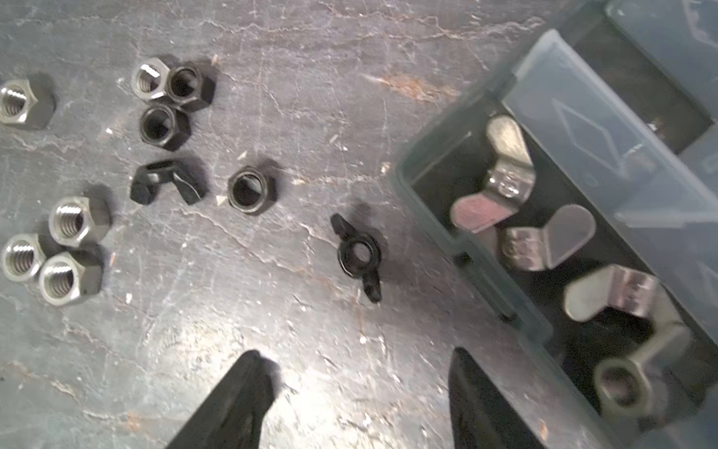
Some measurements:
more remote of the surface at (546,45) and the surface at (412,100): The surface at (412,100).
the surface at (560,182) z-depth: 6.1 inches.
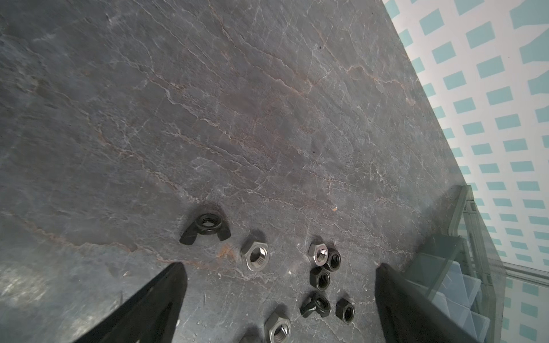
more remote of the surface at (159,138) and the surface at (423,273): The surface at (423,273).
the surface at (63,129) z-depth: 4.9 inches.
